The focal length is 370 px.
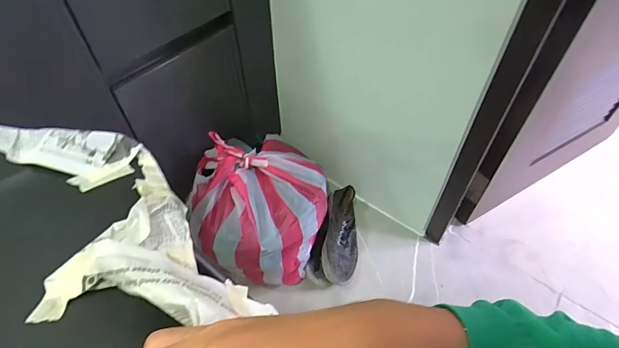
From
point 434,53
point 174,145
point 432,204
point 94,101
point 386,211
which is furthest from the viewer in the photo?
point 386,211

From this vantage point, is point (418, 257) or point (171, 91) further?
point (418, 257)

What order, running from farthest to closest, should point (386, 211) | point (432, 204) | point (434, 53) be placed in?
point (386, 211) > point (432, 204) > point (434, 53)

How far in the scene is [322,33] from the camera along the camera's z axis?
913mm

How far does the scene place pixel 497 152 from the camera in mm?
815

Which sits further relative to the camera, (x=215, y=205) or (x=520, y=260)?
(x=520, y=260)

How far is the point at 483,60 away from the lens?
24.68 inches

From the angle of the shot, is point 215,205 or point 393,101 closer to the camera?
point 215,205

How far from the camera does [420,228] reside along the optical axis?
1003mm

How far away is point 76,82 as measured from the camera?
588mm

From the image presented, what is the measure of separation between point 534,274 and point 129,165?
40.28 inches

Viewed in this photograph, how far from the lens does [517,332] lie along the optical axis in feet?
0.78

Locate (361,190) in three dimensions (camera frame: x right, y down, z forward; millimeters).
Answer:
(155, 49, 1100)

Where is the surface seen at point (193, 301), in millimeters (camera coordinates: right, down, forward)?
(-83, 91, 263)

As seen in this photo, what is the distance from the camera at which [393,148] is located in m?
0.93

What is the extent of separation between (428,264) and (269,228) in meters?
0.46

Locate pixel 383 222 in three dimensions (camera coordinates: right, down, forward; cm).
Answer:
(20.4, 13.4, 101.7)

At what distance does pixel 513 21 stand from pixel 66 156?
0.63 meters

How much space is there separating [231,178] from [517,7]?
0.58 meters

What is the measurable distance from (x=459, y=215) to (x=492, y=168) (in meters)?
0.21

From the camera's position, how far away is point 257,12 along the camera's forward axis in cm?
82.1

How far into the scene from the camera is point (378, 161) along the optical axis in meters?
1.00

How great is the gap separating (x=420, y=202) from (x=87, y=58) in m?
0.79
